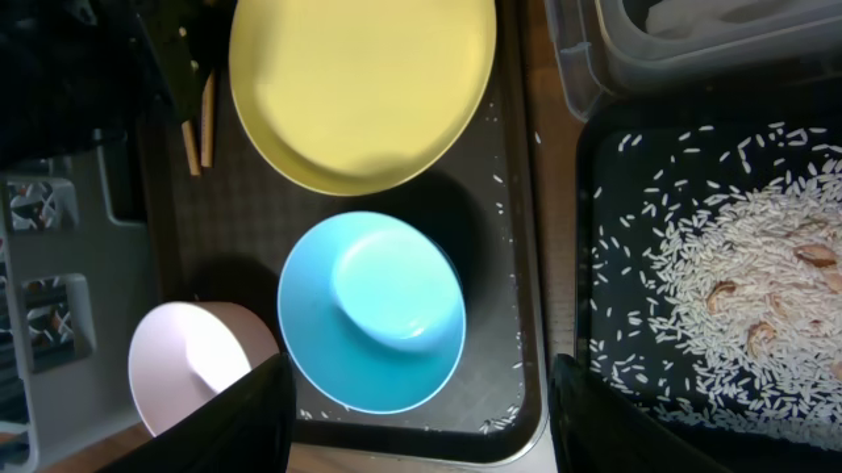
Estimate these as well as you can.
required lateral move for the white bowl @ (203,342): left
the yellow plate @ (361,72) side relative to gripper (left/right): left
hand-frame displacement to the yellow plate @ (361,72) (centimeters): left 3.8, then up 5.2, then forward 22.6
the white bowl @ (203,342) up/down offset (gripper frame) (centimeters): down 15.0
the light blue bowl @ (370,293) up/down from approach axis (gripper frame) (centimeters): down 8.8
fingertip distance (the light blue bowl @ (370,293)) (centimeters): 20.1
